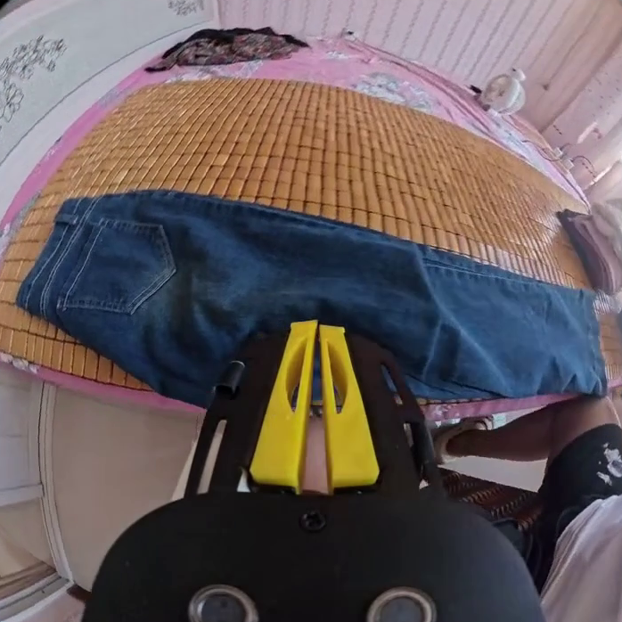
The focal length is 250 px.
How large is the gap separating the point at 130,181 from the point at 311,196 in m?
0.304

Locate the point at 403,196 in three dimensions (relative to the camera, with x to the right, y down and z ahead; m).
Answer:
(0.152, -0.193, 0.380)

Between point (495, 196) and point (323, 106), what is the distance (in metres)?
0.452

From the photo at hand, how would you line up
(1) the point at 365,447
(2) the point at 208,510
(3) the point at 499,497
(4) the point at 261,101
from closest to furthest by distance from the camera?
(2) the point at 208,510
(1) the point at 365,447
(3) the point at 499,497
(4) the point at 261,101

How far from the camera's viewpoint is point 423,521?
0.040 meters

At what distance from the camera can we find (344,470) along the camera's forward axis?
0.193ft

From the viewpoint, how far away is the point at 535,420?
0.419 m

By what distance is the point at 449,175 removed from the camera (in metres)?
0.444

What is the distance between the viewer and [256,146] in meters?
0.380

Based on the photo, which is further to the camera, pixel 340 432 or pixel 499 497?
pixel 499 497

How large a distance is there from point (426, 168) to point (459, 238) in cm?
18.3

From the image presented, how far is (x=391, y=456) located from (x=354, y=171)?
16.77 inches

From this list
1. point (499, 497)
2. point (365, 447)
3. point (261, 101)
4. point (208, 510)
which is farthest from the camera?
point (261, 101)

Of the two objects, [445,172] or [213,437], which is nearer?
[213,437]

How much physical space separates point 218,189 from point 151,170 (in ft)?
0.476

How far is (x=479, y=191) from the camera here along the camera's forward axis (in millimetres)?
450

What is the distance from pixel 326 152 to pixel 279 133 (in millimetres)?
102

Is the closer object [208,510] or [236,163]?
[208,510]

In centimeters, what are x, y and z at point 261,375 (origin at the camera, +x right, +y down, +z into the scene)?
(-1.8, 2.4, 9.0)

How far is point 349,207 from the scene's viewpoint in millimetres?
343

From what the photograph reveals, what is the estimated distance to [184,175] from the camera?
0.335 meters

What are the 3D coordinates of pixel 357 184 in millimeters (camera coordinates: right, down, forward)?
(73, -203, 369)

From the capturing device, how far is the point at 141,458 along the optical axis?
1.914 feet
